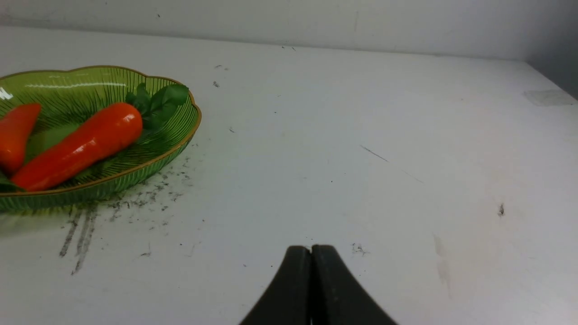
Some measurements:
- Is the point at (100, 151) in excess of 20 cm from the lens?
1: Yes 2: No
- 1
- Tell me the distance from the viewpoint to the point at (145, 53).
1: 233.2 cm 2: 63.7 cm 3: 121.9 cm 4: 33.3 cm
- 2
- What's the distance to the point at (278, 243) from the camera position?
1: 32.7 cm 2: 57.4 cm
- 1
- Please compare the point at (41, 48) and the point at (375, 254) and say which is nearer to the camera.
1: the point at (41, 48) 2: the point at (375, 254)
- 2
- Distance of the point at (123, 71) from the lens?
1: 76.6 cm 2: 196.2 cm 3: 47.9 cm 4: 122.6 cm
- 3
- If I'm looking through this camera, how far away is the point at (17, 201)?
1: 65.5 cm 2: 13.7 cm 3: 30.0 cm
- 3
